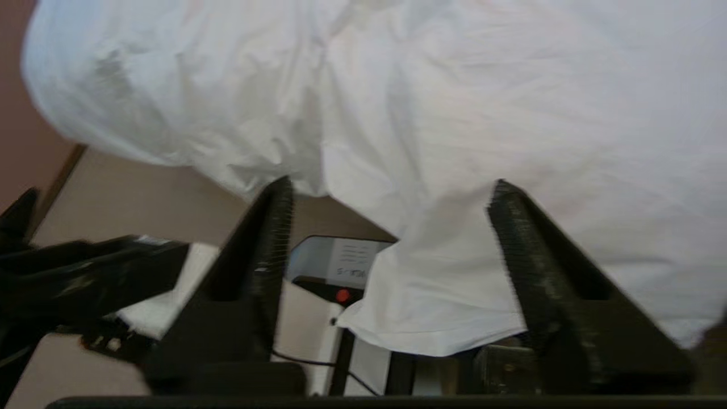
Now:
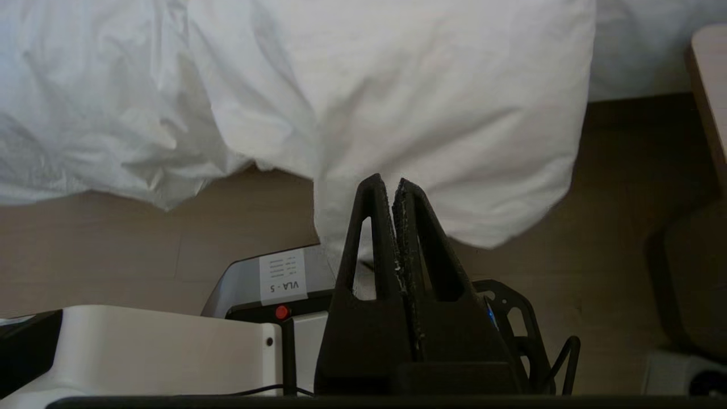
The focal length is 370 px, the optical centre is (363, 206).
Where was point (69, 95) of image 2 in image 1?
[202, 96]
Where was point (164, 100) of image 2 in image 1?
[281, 122]
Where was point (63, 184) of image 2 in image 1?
[175, 157]
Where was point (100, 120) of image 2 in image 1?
[221, 124]
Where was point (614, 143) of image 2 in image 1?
out of view
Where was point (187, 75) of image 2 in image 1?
[309, 107]
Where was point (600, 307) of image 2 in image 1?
out of view
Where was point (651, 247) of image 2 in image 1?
out of view
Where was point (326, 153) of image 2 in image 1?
[424, 229]
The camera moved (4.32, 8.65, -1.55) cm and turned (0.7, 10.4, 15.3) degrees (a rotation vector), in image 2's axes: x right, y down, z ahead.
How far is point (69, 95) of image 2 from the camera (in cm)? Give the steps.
Match in image 1: (202, 96)
Lens distortion: small
With the camera's turn undone = (202, 96) rotated by (-0.7, -10.4, -15.3) degrees = (89, 150)
Disparity in y = 150 − 95 = 55 px
Pixels from centre = 150 − 206 = -56 px
Depth = (focal length × move down − pixels from centre × move ahead) / disparity = (370 × 8.65 − (-56) × (-1.55)) / 55 = (3200.5 − 86.8) / 55 = 3113.7 / 55 = 56.6 cm
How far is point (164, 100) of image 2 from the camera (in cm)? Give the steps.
Match in image 1: (281, 122)
Lens distortion: small
With the camera's turn undone = (281, 122) rotated by (-0.7, -10.4, -15.3) degrees = (187, 157)
Disparity in y = 157 − 100 = 57 px
Pixels from centre = 157 − 206 = -49 px
Depth = (focal length × move down − pixels from centre × move ahead) / disparity = (370 × 8.65 − (-49) × (-1.55)) / 57 = (3200.5 − 75.95) / 57 = 3124.55 / 57 = 54.8 cm
